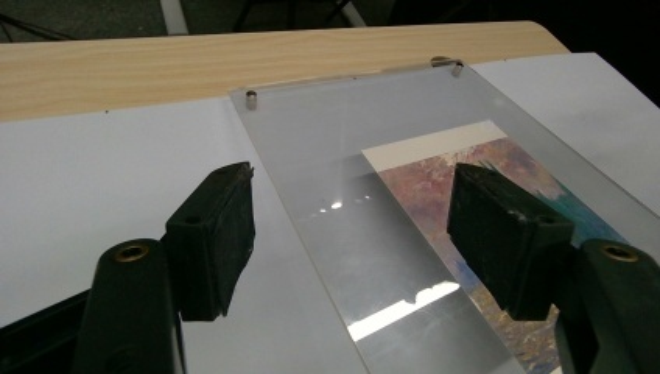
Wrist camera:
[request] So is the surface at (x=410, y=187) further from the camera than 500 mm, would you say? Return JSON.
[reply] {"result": false}
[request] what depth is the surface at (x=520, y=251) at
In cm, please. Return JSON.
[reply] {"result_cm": 7.5}
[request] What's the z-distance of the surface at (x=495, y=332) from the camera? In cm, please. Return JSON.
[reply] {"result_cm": 21.5}
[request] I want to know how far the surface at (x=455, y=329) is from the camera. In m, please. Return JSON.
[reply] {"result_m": 0.210}
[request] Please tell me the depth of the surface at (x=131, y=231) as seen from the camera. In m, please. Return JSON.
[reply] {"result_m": 0.195}
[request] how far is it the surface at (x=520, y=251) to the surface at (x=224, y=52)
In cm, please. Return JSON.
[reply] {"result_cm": 31.9}
